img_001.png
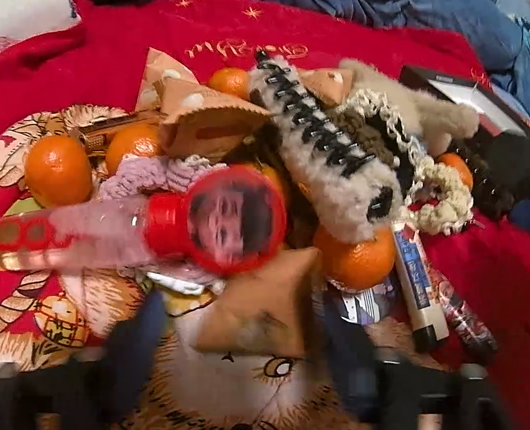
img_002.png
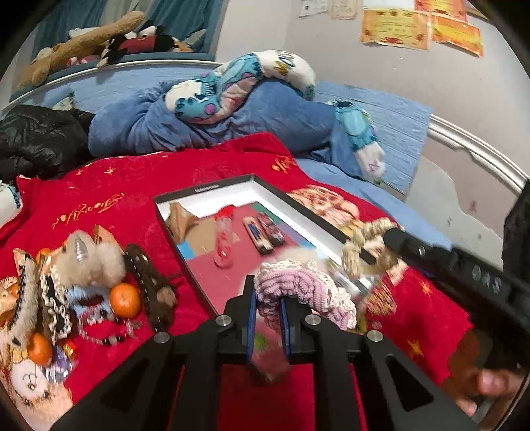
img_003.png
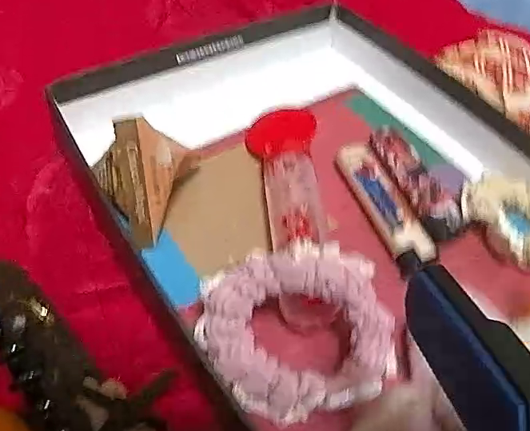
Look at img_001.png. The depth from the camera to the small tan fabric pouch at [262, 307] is 11.3 cm.
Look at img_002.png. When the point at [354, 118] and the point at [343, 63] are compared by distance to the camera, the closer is the point at [354, 118].
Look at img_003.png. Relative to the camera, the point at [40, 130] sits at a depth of 26.7 cm.
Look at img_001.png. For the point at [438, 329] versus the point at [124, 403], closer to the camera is the point at [124, 403].
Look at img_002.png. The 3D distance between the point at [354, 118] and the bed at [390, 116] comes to 21.9 cm.
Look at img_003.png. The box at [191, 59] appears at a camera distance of 27.8 cm.
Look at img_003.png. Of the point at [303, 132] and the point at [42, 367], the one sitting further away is the point at [303, 132].
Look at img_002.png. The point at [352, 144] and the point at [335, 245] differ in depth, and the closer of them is the point at [335, 245].
